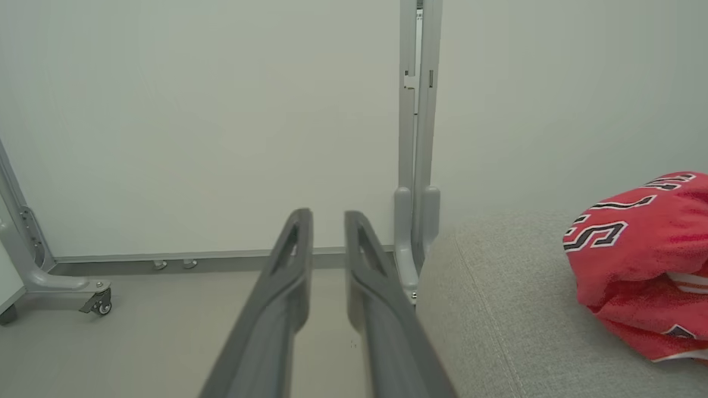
Query: Work out how far the surface at column 92, row 125 is from the surface at column 305, row 177. Answer in inches.
Result: 20.0
Query: How far is the surface at column 305, row 158 from me, looking through this camera in inches?
Result: 33.6
Query: Estimate how far the surface at column 305, row 158 lies from the surface at column 261, row 69 in the physical scene. Answer in inches.
Result: 8.7
Query: I want to know how far the surface at column 269, row 224 is from the camera. Answer in inches.
Result: 36.2
Query: Estimate depth: the surface at column 584, row 51. Answer in inches.
Result: 30.7
Query: The surface at column 671, row 64 — depth in inches?
Result: 31.4
